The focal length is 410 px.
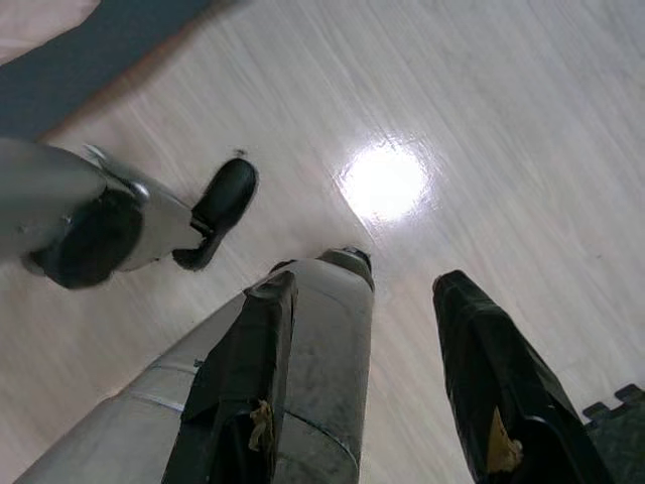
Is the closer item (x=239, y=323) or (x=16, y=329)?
(x=239, y=323)

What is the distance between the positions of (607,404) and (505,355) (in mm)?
738

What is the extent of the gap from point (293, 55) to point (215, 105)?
0.145 metres

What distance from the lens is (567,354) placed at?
0.641 m

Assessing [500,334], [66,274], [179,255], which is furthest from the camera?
[179,255]

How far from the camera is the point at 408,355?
657mm

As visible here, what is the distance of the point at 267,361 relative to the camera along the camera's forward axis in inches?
2.88

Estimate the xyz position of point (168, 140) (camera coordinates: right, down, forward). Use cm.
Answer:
(-24.5, -15.7, 65.3)

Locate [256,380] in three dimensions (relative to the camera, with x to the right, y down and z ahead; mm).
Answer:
(-11, 24, 69)

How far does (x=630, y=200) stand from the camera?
622mm

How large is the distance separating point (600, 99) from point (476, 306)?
69.1 cm

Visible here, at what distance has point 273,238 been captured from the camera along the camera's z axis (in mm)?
661

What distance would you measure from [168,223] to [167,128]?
0.986ft

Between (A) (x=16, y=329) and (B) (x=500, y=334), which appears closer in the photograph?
(B) (x=500, y=334)

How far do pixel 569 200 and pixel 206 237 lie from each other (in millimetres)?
548

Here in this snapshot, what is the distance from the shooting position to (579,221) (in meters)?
0.627

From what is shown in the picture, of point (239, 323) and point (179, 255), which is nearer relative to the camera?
point (239, 323)

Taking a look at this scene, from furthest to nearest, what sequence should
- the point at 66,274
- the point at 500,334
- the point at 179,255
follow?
the point at 179,255 → the point at 66,274 → the point at 500,334

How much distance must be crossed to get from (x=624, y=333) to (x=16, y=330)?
0.986 m

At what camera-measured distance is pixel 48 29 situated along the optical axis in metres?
0.425

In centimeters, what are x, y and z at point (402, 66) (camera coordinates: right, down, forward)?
(12.2, -26.4, 62.4)

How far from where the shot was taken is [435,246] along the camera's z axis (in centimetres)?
64.2

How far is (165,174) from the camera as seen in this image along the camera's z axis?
2.162 feet
